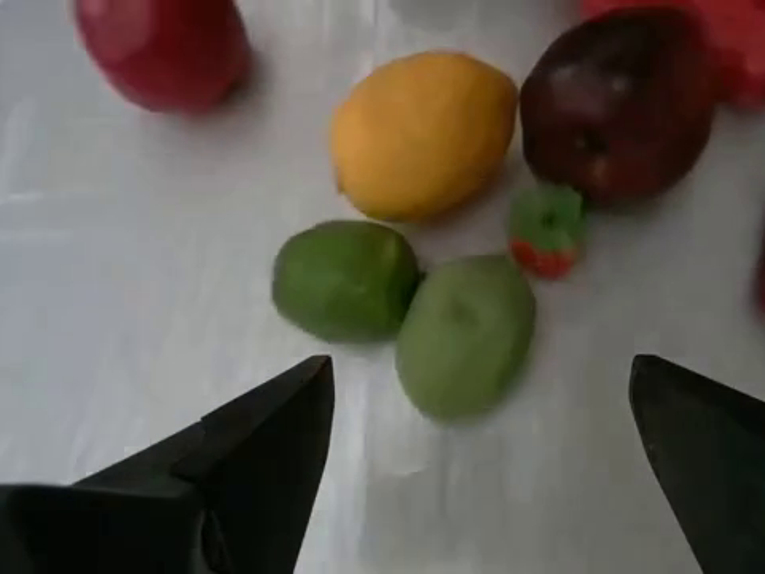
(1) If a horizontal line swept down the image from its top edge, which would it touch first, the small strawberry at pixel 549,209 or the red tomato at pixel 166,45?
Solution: The red tomato
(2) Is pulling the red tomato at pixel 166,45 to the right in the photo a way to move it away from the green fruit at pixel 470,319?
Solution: No
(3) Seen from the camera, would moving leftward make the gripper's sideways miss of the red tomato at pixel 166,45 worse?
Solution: No
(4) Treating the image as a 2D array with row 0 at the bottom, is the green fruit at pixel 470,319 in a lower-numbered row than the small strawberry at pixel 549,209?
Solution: Yes
